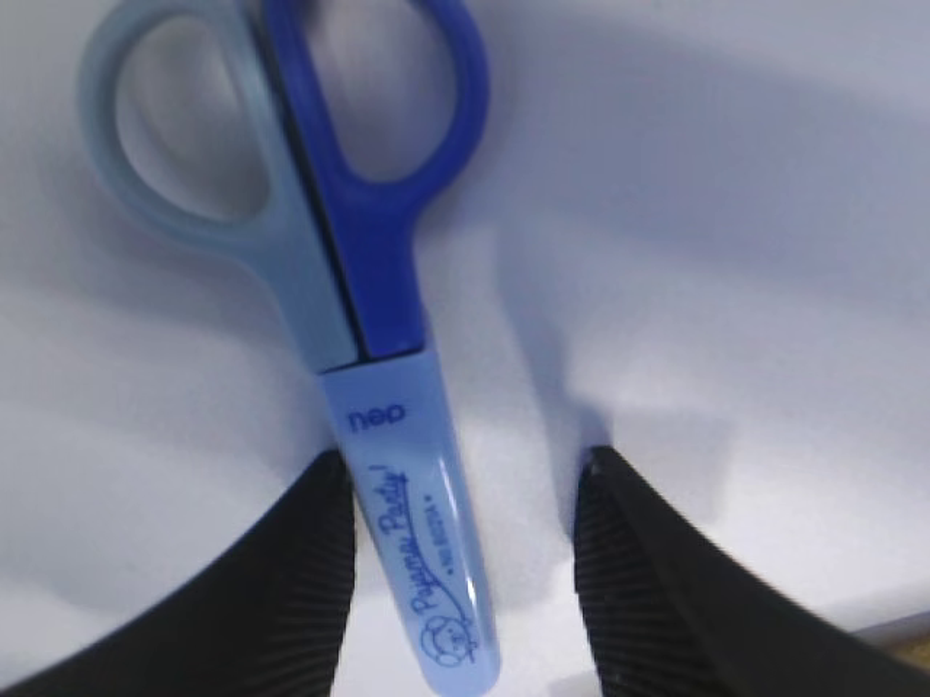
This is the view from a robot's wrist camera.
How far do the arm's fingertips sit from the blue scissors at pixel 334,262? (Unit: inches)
1.8 in away.
